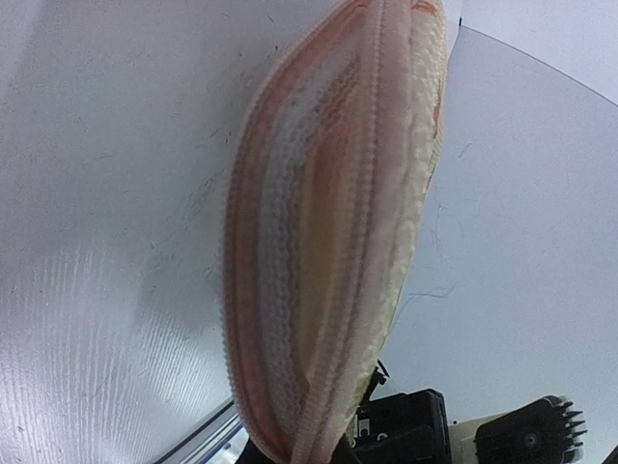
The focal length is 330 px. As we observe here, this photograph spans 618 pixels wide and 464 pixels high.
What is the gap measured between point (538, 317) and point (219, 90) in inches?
31.39

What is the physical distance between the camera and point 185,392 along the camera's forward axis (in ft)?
0.665

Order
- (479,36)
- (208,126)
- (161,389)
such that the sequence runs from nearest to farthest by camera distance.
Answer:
(208,126) → (161,389) → (479,36)

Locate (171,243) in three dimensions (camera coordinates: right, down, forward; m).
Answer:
(-0.051, 0.006, 0.124)

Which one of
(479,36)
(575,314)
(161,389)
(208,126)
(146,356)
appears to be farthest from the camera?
(479,36)

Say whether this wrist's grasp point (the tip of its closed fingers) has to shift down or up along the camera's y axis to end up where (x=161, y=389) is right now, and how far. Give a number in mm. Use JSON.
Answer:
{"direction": "down", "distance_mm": 43}

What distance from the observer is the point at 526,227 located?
61.5 centimetres

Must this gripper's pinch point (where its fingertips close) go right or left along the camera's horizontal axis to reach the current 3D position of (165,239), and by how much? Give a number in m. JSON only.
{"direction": "left", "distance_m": 0.051}

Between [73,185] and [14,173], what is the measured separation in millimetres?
19

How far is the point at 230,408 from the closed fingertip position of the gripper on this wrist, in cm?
28.2

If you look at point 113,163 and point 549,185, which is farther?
point 549,185

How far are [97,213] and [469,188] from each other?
2.357ft

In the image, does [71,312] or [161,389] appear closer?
[71,312]

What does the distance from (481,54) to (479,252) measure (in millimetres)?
471

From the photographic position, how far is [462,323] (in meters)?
0.663

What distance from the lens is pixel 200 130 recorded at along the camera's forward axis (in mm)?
109

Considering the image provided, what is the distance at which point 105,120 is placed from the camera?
0.074 metres

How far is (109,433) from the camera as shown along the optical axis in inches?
5.22

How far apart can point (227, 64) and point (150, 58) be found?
1.32 inches

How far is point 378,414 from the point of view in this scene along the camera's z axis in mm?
178

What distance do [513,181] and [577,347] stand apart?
1.443ft

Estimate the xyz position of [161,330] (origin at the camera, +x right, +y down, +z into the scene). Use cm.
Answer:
(-6.7, 4.9, 14.4)

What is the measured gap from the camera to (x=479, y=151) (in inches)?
25.49

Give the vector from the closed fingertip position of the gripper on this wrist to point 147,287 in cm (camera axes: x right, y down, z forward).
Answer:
(-6.1, -2.8, 2.8)

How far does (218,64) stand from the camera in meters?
0.100

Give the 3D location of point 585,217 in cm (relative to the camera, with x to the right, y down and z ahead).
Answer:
(65.4, -2.3, 56.2)

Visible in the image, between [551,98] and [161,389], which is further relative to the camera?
[551,98]
